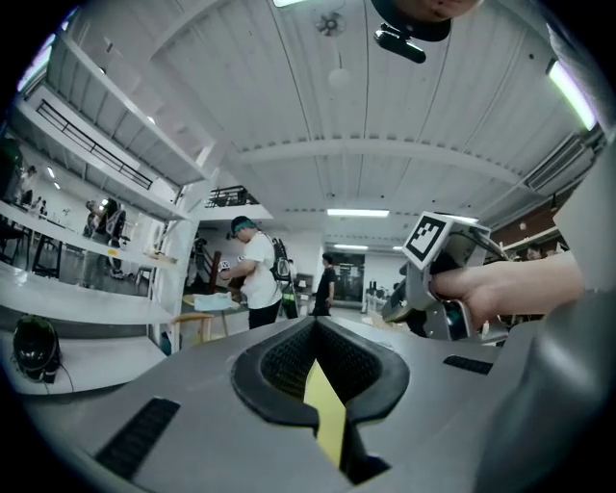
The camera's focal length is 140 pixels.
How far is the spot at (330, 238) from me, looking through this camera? Looks like 556.4 cm.
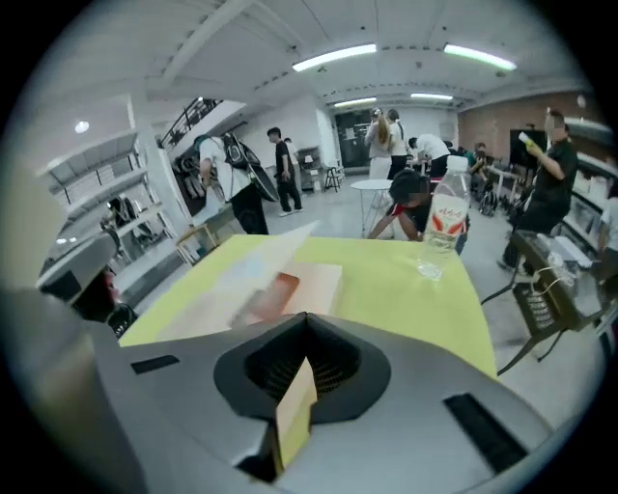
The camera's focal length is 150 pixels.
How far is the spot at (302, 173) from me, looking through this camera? Looks like 396.1 cm.
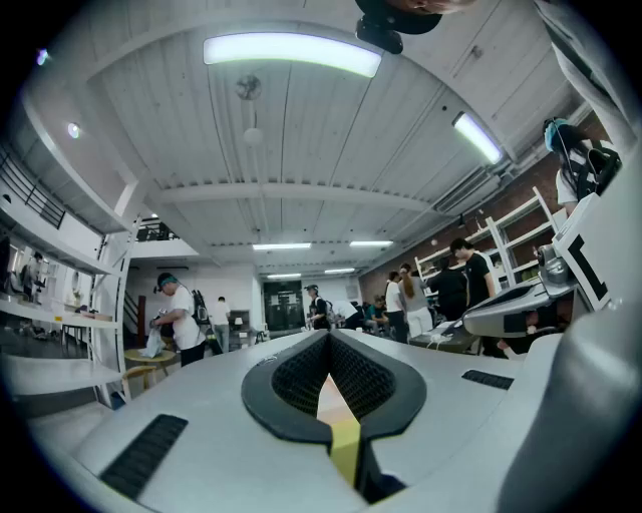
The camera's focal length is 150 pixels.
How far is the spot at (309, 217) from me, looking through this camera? Looks like 297.0 cm.
